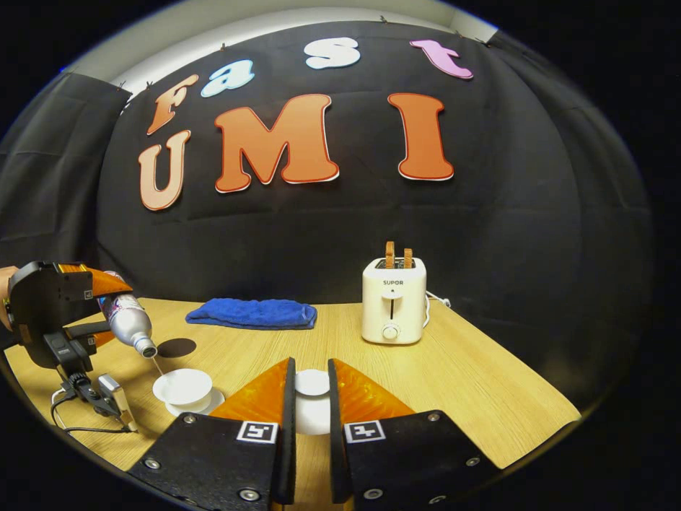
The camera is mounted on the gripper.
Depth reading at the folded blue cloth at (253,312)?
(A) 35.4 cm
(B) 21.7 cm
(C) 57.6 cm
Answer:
C
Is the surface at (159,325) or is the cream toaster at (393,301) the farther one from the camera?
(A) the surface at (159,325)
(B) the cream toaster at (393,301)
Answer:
A
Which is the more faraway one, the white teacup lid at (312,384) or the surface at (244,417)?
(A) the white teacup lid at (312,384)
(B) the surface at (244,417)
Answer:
A
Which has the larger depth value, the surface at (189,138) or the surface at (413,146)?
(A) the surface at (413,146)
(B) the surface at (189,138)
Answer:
B
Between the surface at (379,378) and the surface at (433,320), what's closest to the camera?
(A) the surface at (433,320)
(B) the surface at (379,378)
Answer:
B
